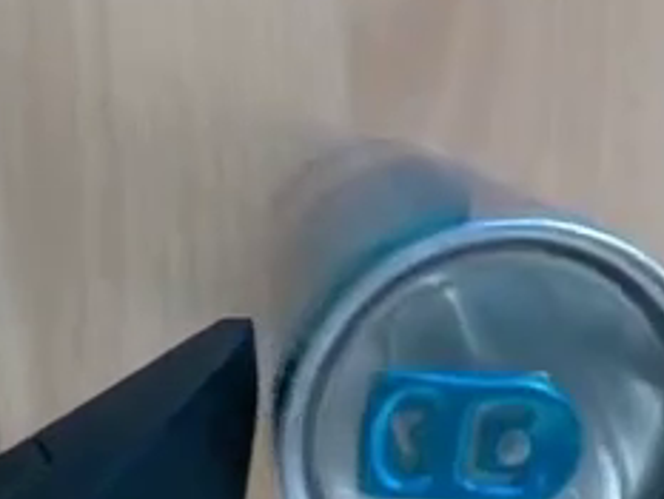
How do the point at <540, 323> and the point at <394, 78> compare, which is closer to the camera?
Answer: point at <540, 323>
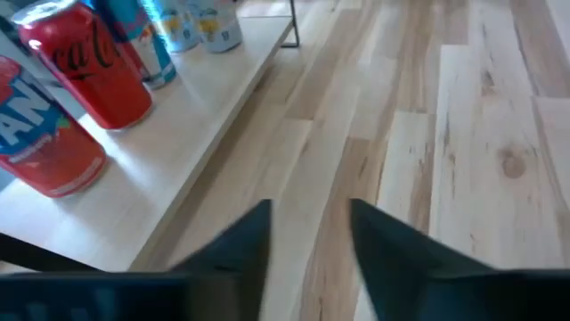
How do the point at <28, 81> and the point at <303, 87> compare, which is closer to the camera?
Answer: point at <28, 81>
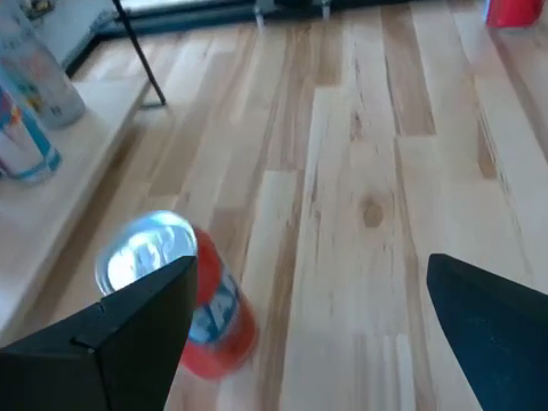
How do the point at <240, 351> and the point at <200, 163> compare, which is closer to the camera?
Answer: point at <240, 351>
